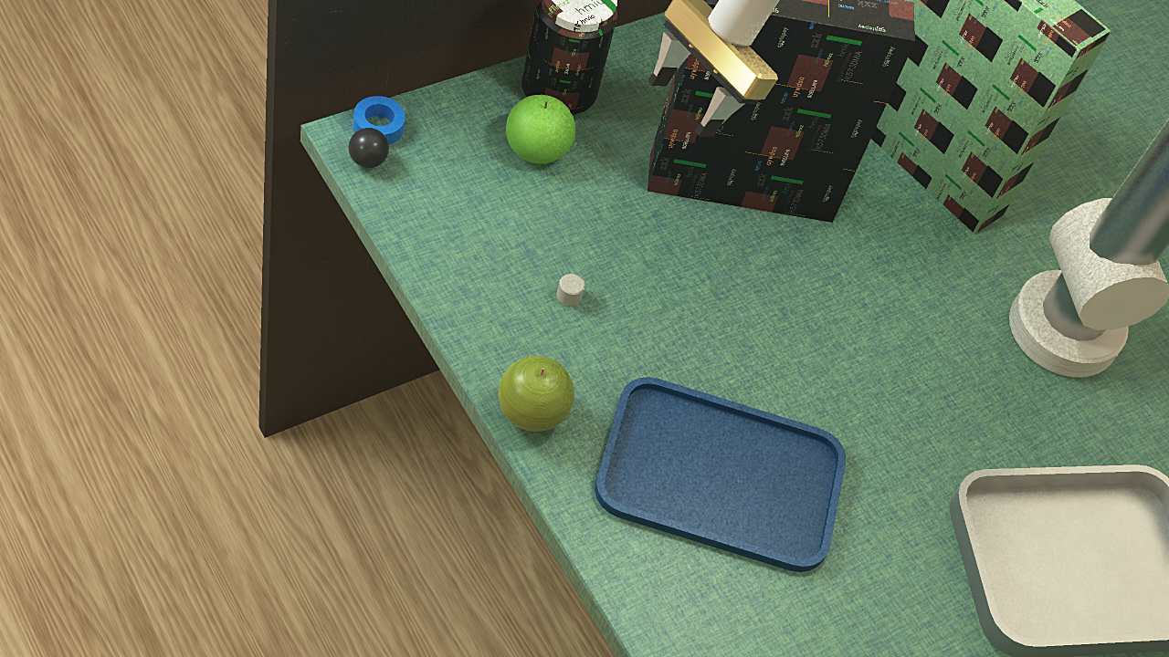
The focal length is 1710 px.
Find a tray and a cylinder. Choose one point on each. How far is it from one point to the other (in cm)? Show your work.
Tray: pixel (721, 474), depth ≈ 168.0 cm
Cylinder: pixel (570, 289), depth ≈ 175.4 cm
Gap in the image plane ≈ 23.6 cm
Depth gap = 175.4 − 168.0 = 7.4 cm
Distance = √(gap in the image plane² + depth gap²) = √(23.6² + 7.4²) = 24.7 cm
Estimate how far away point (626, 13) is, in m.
2.091
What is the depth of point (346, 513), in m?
2.401
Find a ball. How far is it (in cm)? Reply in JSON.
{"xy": [368, 148], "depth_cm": 179.8}
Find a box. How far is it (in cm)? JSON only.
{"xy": [985, 96], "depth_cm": 180.8}
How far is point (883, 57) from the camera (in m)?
1.685
